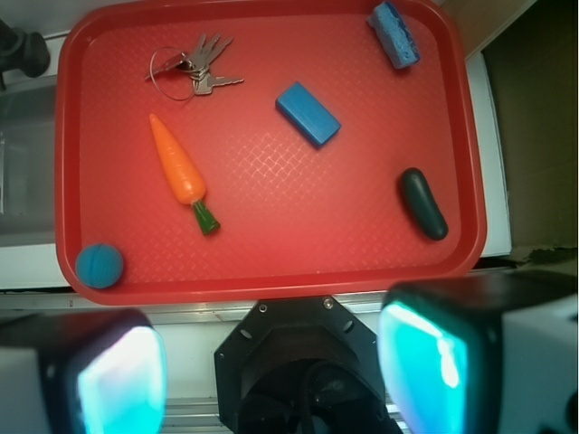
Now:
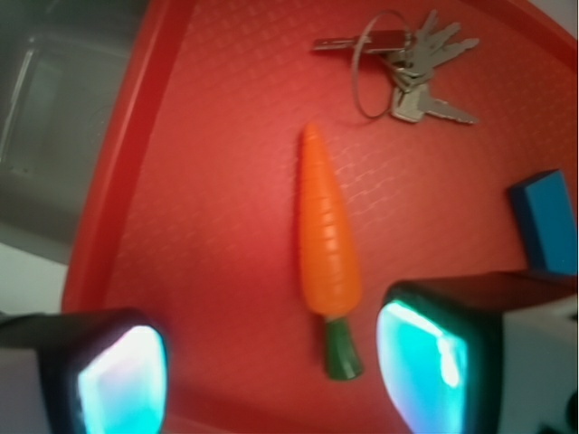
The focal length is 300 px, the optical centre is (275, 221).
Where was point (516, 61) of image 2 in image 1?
[257, 36]
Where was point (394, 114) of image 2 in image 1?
[196, 93]
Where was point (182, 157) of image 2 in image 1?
[98, 158]
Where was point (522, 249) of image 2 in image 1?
[300, 133]
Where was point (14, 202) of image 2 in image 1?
[19, 219]
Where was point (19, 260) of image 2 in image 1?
[30, 250]
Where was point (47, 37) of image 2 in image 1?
[11, 126]
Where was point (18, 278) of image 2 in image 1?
[32, 261]
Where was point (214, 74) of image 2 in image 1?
[101, 111]
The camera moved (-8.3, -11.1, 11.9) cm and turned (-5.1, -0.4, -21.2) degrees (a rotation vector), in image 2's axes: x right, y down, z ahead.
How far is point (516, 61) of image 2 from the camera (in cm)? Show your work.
Same point in image 1: (257, 36)
Lens distortion: too large to triangulate
Depth ≈ 15.8 cm
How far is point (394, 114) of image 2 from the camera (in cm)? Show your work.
Same point in image 1: (196, 93)
Lens distortion: small
Without the rotation = (196, 93) rotated by (5.1, 0.4, 21.2) degrees = (254, 40)
Parallax in x = 254 − 394 = -140 px
Pixels from centre = 254 − 275 = -21 px
Depth = (focal length × move right − pixels from centre × move ahead) ÷ parallax = (300 × (-8.3) − (-21) × 11.9) ÷ (-140) = (-2490 − (-249.9)) ÷ (-140) = -2240.1 ÷ (-140) = 16.0 cm
